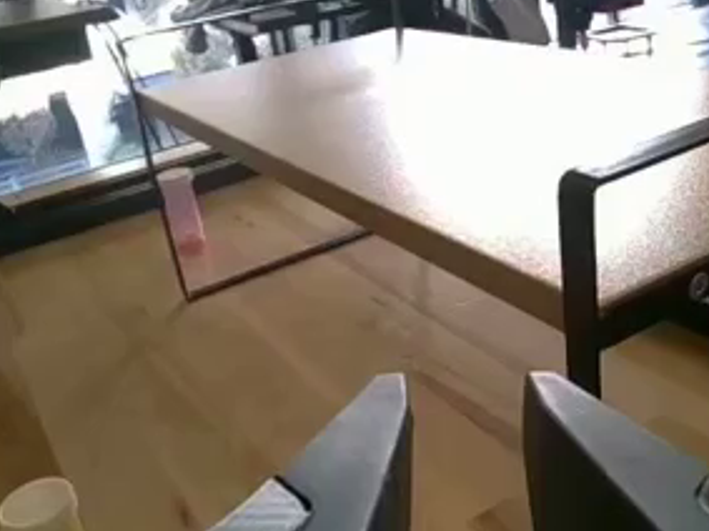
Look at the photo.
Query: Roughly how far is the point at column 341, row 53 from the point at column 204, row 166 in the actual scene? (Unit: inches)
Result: 12.3 in
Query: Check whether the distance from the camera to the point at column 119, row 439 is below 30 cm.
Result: no
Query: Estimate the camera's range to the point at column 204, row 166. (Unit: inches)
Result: 32.4 in
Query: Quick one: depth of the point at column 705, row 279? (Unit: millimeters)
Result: 205 mm
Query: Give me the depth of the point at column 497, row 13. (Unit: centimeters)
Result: 321.6 cm
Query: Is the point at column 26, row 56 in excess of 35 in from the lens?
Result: no
